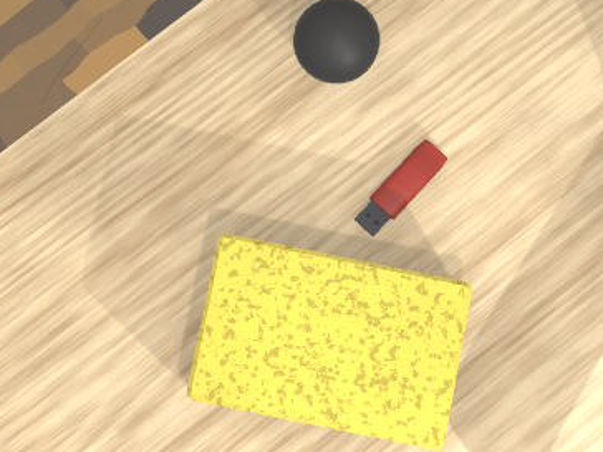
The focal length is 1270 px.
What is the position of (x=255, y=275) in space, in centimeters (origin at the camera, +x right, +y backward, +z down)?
(-2.0, -55.3, 2.2)

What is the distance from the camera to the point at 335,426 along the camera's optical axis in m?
0.550

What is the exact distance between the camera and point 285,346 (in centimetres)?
55.1

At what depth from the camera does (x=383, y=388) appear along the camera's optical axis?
551 mm

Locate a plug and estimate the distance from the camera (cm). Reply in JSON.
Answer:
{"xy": [401, 186], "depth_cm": 58.9}

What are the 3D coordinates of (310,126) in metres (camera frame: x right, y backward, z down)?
(0.004, -0.598, -0.047)

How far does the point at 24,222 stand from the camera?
59.1 centimetres

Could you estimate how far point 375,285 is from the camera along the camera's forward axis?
554 mm

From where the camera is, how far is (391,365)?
55.2 cm

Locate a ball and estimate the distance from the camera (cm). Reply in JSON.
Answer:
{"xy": [337, 40], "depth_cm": 56.2}

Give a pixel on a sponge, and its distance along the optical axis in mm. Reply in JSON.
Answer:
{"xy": [330, 341], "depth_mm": 552}

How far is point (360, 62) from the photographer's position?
0.569 m

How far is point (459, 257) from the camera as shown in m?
0.596
